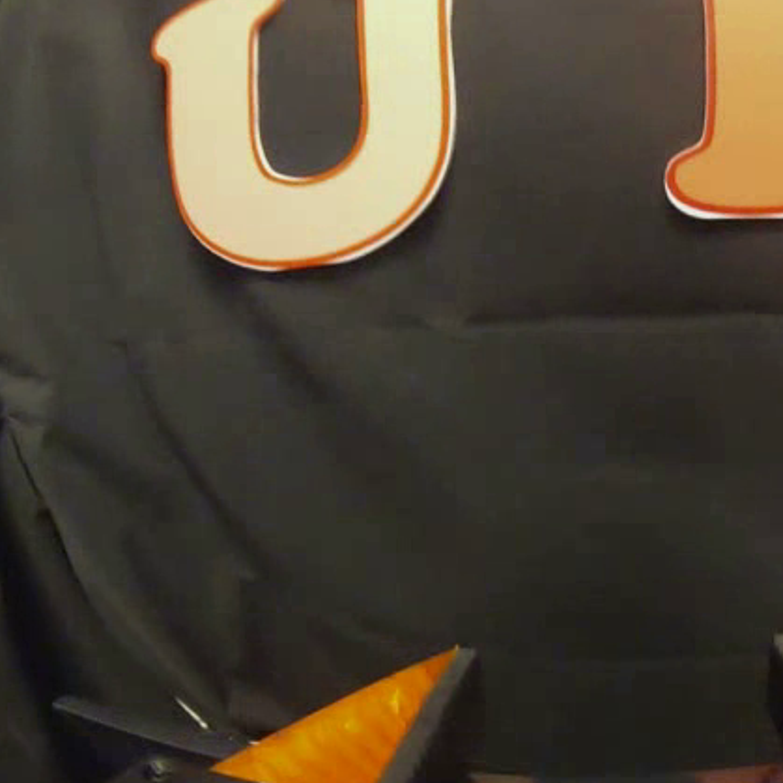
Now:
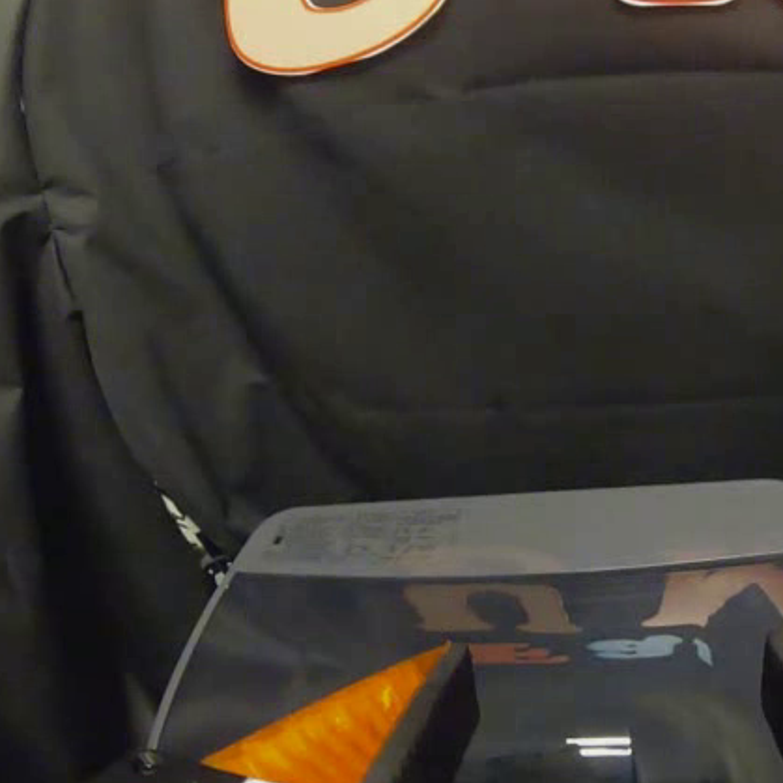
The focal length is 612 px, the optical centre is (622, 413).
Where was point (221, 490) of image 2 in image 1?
[217, 679]
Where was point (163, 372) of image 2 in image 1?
[146, 570]
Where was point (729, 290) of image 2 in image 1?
[780, 560]
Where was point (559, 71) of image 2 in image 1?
[592, 303]
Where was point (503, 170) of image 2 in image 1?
[521, 425]
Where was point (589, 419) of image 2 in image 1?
[614, 672]
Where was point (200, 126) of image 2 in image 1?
[158, 307]
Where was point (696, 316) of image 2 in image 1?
[740, 585]
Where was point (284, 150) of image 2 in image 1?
[256, 358]
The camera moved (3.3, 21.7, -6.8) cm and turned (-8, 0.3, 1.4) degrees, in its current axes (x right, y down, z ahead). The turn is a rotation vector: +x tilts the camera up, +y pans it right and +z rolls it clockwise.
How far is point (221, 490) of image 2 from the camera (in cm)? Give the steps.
Same point in image 1: (217, 679)
Lens distortion: too large to triangulate
Depth: about 75.5 cm
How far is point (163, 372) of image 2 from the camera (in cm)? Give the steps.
Same point in image 1: (146, 570)
Lens distortion: too large to triangulate
Depth: about 64.9 cm
